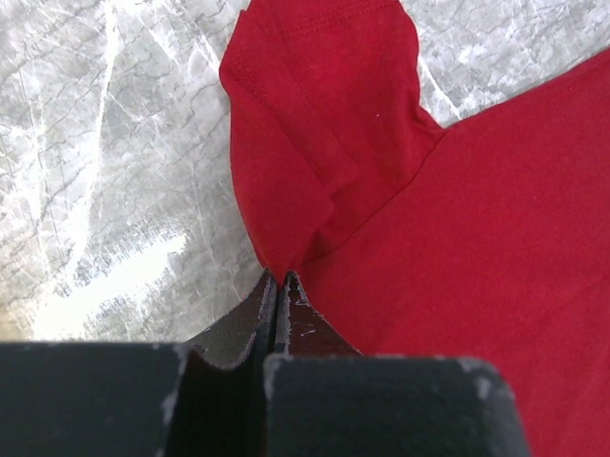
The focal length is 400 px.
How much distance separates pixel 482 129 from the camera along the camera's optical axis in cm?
23.5

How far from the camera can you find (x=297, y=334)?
0.086 m

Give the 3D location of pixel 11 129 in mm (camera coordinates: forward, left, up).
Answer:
(181, 138, 46)

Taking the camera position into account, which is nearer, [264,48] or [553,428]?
[264,48]

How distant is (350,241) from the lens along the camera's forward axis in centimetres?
21.4

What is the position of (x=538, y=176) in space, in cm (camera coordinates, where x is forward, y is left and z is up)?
(24.3, -14.3, 3.2)

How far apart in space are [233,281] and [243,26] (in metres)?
0.131

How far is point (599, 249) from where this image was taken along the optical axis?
0.252 m

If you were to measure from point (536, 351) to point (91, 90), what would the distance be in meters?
0.289

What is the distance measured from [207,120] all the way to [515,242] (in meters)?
0.191

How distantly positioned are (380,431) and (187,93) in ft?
0.657

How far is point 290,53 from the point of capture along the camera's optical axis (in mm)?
204

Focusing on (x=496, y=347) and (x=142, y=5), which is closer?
(x=142, y=5)

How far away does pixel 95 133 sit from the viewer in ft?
0.622

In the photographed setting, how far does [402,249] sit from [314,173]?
0.067m

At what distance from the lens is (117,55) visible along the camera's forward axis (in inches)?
7.53

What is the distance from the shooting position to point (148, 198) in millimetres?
196

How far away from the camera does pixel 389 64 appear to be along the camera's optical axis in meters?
0.207

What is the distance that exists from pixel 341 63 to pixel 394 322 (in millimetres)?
143

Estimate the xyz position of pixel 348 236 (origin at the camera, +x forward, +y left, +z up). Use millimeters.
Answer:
(214, -23, -4)

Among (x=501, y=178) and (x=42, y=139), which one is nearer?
(x=42, y=139)
